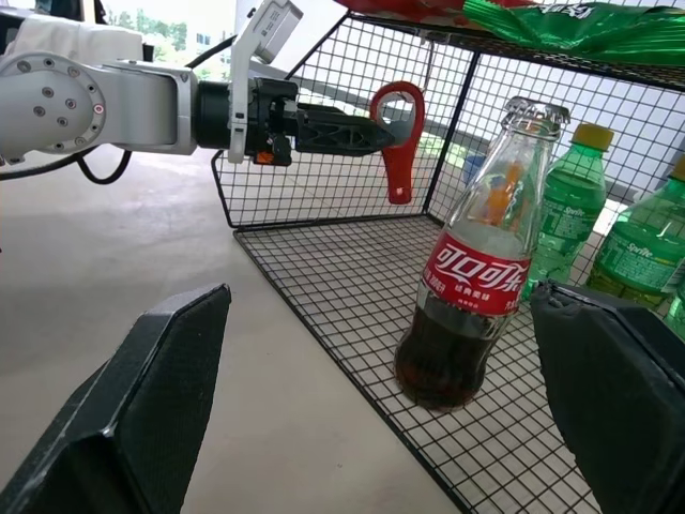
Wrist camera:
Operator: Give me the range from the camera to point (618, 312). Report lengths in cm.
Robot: 7.3
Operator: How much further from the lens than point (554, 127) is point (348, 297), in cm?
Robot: 14.9
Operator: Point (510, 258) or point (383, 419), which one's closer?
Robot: point (510, 258)
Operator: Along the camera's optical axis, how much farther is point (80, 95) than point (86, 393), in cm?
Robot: 18.8
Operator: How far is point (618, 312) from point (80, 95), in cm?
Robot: 28.8
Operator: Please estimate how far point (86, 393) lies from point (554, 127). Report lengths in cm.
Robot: 20.8
